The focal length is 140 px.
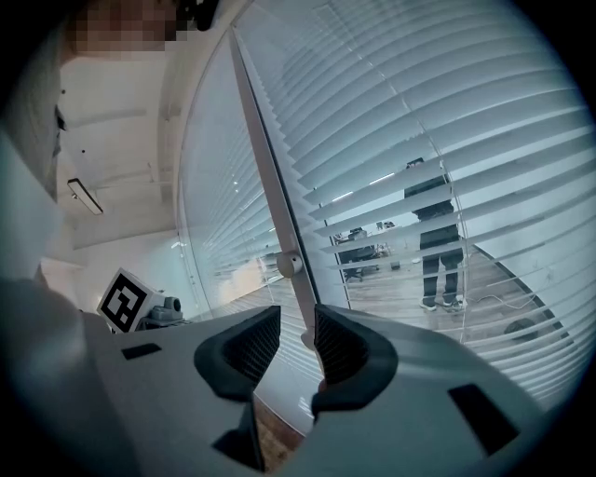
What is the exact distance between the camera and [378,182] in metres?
0.121

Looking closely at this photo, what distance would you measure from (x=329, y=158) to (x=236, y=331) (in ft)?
0.596

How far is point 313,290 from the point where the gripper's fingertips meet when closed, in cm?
6.9

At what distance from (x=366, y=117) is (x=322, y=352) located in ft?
0.718

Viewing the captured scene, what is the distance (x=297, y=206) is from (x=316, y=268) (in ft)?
0.272

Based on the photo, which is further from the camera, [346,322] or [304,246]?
[304,246]

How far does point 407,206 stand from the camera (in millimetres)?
109

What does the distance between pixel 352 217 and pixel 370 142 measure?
8.2 centimetres

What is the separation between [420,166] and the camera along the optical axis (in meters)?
0.093

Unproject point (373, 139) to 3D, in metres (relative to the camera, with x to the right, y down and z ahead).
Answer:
(0.078, -0.099, 0.114)

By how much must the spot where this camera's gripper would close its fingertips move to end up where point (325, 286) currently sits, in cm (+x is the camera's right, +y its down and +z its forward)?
(4.4, 0.8, 6.3)

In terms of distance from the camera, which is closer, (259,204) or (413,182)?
(413,182)

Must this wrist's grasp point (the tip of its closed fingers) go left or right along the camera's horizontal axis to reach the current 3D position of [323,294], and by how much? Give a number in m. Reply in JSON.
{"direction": "right", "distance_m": 0.041}

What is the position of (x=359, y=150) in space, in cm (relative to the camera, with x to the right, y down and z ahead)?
(6.6, -9.1, 12.6)

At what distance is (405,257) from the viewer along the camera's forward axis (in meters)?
0.120

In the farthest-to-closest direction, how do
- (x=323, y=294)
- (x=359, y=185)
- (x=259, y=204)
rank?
(x=259, y=204)
(x=323, y=294)
(x=359, y=185)

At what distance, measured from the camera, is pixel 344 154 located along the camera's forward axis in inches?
5.42

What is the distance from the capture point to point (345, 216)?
15.2cm

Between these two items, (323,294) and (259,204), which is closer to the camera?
(323,294)

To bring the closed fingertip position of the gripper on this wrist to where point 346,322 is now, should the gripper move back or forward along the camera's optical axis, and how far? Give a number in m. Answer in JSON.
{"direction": "back", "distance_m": 0.032}

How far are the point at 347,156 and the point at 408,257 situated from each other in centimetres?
12.2

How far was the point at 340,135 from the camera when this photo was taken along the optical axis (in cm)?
13.5

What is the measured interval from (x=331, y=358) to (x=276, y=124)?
0.290 metres

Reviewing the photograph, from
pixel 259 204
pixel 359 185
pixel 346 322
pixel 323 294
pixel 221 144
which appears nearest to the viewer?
pixel 346 322

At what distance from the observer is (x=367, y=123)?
0.113 metres

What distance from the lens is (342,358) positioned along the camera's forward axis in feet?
0.225

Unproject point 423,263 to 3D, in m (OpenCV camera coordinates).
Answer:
(0.122, 0.025, 0.108)
